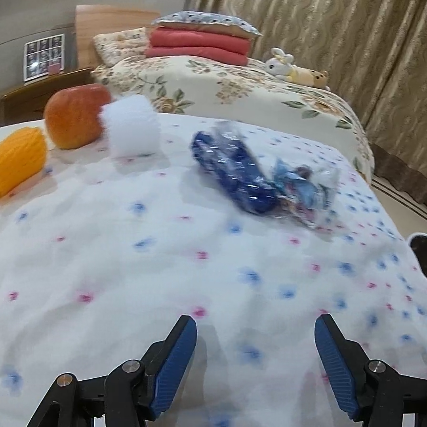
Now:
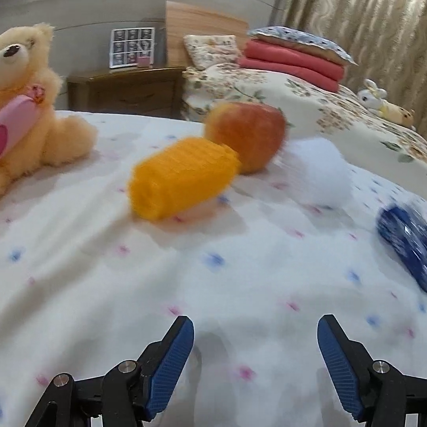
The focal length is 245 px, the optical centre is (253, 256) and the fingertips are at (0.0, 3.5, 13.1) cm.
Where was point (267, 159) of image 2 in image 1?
[88, 129]
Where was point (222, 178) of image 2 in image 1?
[32, 153]
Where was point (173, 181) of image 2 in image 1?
out of view
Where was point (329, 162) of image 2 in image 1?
[127, 114]
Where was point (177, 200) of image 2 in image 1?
[0, 179]
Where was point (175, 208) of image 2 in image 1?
[4, 185]
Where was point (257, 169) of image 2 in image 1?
[86, 140]
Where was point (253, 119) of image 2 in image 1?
[69, 98]
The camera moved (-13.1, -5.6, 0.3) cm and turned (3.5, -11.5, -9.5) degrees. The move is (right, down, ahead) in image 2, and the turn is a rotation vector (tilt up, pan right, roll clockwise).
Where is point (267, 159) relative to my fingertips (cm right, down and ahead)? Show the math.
Same point in image 1: (88, 129)
Lens distortion: too large to triangulate
Depth ≈ 24.0 cm
Right of the camera ≈ 1.4 cm
Down from the camera ≈ -10.1 cm
Offset = (right, down, depth) − fingertips = (1.4, -10.1, 24.0) − (0.0, 3.5, 13.1) = (1.4, -13.6, 10.9) cm
Between the fingers? no
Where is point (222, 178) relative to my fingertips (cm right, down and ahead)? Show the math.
Same point in image 1: (32, 153)
Lens distortion: too large to triangulate
Depth ≈ 17.9 cm
Right of the camera ≈ -2.3 cm
Down from the camera ≈ -5.9 cm
Offset = (right, down, depth) − fingertips = (-2.3, -5.9, 17.9) − (0.0, 3.5, 13.1) = (-2.3, -9.4, 4.8) cm
Between the fingers? no
